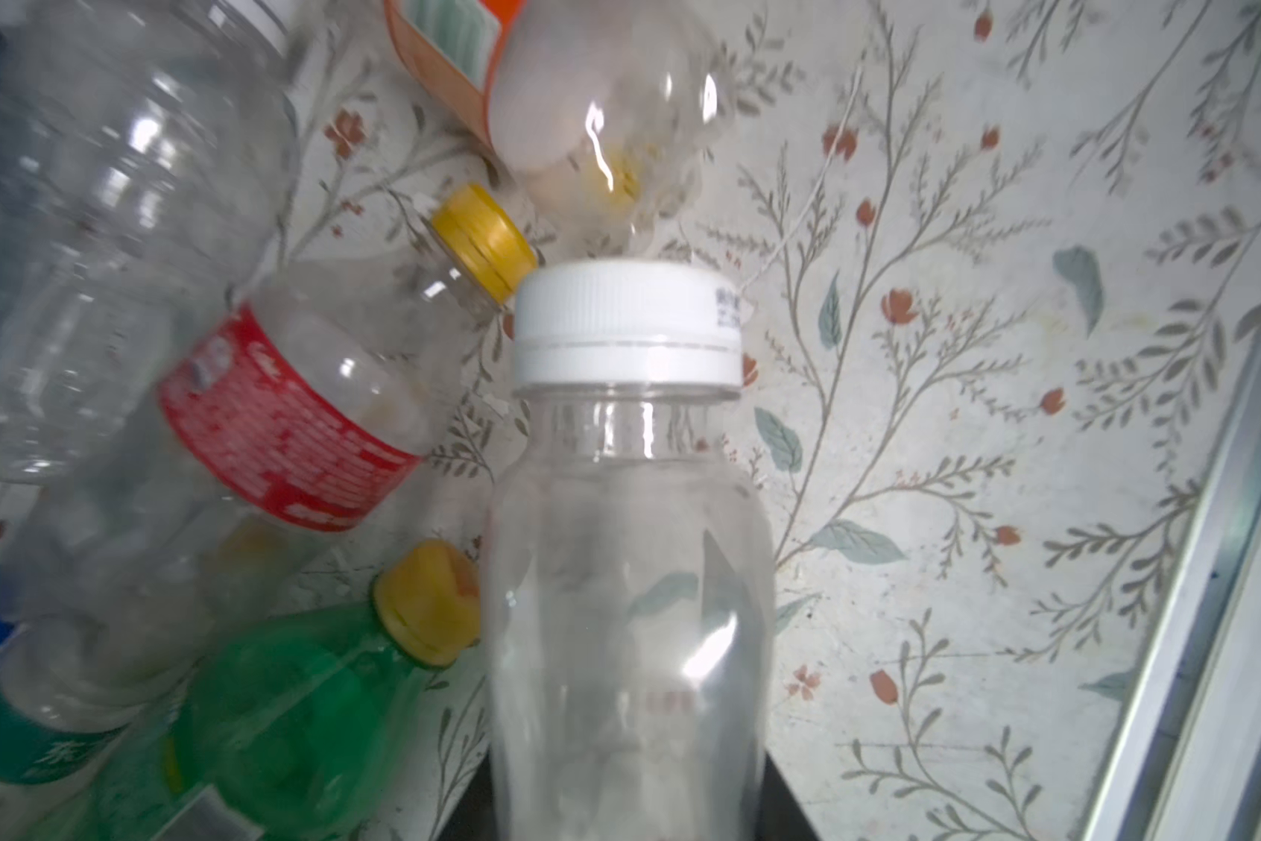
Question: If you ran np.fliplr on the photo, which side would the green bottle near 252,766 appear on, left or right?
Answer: Right.

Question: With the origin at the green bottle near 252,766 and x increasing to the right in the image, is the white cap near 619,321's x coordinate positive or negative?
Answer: Positive.

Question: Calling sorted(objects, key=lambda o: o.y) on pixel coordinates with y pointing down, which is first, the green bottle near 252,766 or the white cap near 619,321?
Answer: The white cap.

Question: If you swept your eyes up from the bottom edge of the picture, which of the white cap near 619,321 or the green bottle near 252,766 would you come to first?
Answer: The green bottle.

